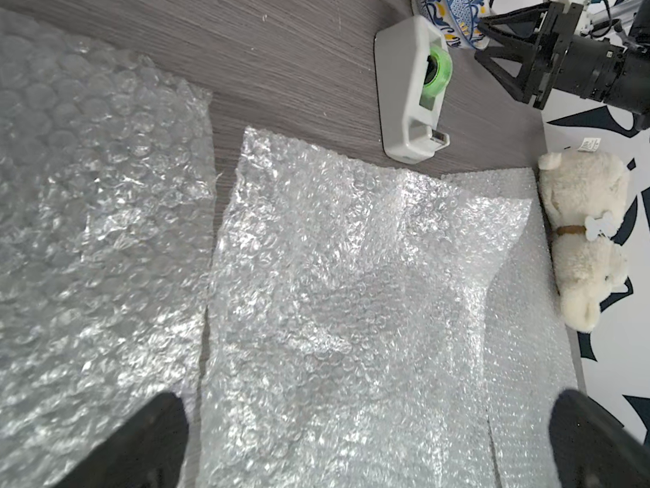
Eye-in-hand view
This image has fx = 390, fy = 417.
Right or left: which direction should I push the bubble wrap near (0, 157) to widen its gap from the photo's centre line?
Left.
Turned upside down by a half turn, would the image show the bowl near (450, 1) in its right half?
No.
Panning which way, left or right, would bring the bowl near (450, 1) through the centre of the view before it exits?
Right.
